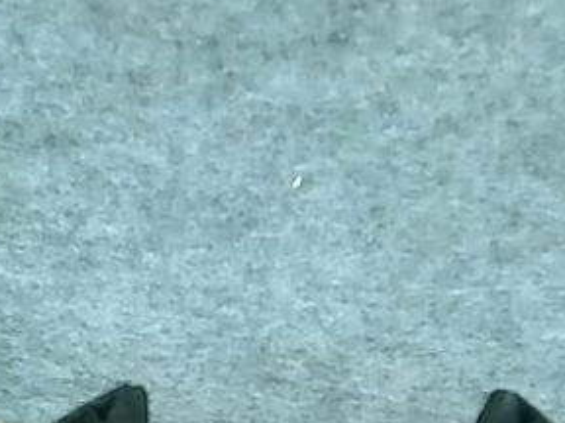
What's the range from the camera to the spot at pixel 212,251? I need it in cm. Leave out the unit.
18.4
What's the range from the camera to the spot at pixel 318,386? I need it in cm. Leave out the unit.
20.1
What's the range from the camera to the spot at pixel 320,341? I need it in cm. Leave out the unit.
19.4
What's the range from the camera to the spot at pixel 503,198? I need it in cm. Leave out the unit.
17.3
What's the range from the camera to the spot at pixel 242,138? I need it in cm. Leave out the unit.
17.0
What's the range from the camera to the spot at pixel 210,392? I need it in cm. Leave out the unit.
20.5
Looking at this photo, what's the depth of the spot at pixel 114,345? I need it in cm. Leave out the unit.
20.0
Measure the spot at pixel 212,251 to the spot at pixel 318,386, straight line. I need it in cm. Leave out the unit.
4.3
